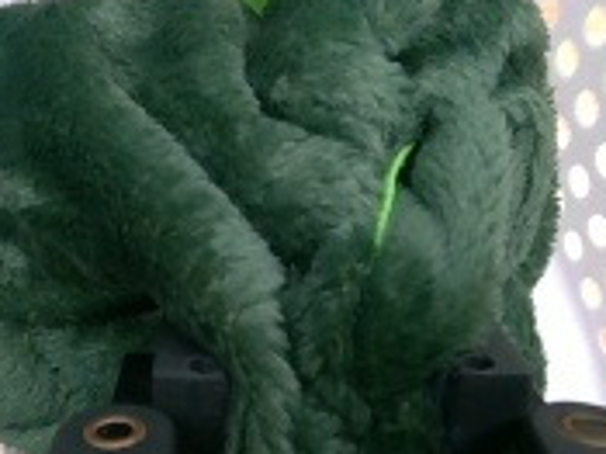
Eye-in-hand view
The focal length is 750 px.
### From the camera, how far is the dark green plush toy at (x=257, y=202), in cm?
7.6

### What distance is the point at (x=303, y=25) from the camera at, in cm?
7.9

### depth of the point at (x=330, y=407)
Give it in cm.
7.8

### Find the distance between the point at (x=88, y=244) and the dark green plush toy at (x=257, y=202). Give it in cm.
2.2

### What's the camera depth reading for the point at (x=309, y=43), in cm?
7.8

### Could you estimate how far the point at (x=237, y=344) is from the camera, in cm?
7.6

